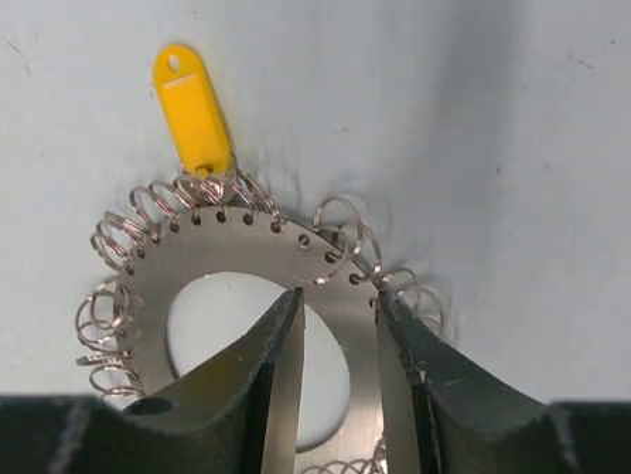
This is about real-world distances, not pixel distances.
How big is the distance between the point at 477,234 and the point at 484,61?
0.177 feet

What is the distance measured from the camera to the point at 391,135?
18.0 centimetres

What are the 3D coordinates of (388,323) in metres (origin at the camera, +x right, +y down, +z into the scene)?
(0.016, 0.018, 0.117)

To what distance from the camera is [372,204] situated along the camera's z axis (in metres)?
0.190

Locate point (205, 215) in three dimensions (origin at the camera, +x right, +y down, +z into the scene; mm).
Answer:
(-42, -8, 216)

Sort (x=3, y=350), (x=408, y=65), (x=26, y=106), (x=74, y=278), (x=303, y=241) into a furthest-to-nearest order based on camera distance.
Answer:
(x=3, y=350) → (x=74, y=278) → (x=26, y=106) → (x=303, y=241) → (x=408, y=65)

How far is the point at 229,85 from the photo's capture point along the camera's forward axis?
19.7 cm

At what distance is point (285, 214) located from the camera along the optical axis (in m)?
0.205

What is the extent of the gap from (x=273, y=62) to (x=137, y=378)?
0.160 meters

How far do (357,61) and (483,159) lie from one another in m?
0.051

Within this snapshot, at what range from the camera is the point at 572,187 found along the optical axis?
16.3cm

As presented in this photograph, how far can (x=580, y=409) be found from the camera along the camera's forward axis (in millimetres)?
33

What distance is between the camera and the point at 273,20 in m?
0.184

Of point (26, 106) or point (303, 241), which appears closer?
point (303, 241)

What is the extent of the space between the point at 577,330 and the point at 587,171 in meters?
0.053

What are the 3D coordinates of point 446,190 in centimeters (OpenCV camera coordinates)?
(4.3, -1.5, 17.9)

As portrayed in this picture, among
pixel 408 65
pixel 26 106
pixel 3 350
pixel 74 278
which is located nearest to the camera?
pixel 408 65

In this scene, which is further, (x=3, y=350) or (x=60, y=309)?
(x=3, y=350)

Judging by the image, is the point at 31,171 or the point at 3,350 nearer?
the point at 31,171

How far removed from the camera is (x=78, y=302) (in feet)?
0.859

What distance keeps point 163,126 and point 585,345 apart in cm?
17.0

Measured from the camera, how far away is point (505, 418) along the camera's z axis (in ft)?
0.221
